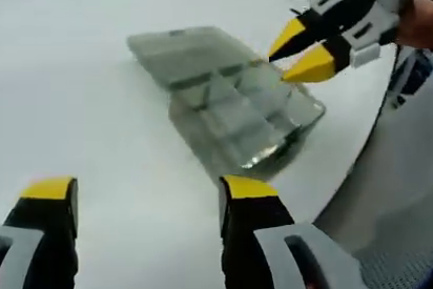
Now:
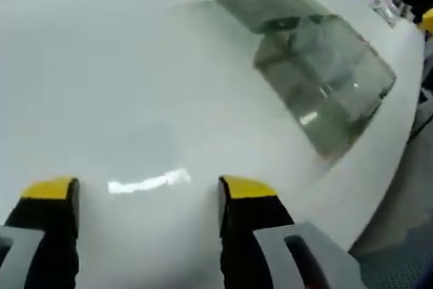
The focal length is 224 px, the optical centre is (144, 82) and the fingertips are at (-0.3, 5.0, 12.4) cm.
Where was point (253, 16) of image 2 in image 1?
[174, 71]
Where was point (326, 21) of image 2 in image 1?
[257, 66]
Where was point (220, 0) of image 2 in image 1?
[142, 62]
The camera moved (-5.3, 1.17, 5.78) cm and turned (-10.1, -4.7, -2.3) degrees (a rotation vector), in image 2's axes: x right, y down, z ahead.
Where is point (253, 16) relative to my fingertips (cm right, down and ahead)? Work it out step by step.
Same point in image 1: (174, 71)
Lens distortion: too large to triangulate
Estimated depth ≈ 18.5 cm
Right of the camera ≈ 10.2 cm
Down from the camera ≈ -6.2 cm
Offset = (right, down, depth) - fingertips = (10.2, -6.2, 18.5) - (-0.3, 5.0, 12.4) = (10.5, -11.2, 6.1) cm
If I closed now, would that point be between the fingertips? no
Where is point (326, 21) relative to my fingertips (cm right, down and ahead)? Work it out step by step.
Same point in image 1: (257, 66)
Lens distortion: too large to triangulate
Estimated depth ≈ 18.4 cm
Right of the camera ≈ 20.6 cm
Down from the camera ≈ -6.9 cm
Offset = (right, down, depth) - fingertips = (20.6, -6.9, 18.4) - (-0.3, 5.0, 12.4) = (20.9, -11.9, 6.0) cm
If I closed now, would that point be between the fingertips? no
